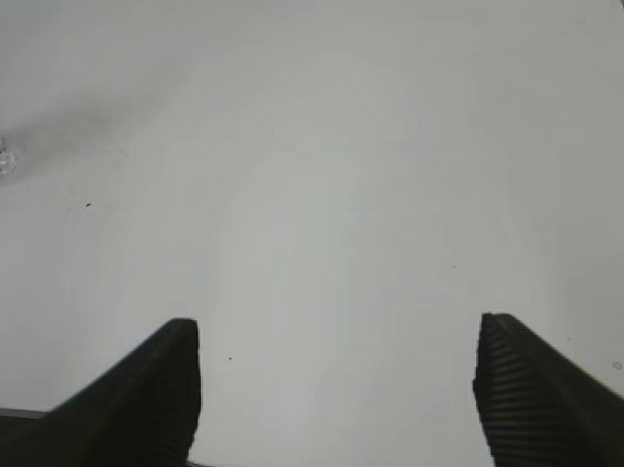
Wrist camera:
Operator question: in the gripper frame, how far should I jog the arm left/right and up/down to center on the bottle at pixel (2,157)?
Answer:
Left: 26.2 cm; down: 4.2 cm
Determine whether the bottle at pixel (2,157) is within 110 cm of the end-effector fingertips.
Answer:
Yes
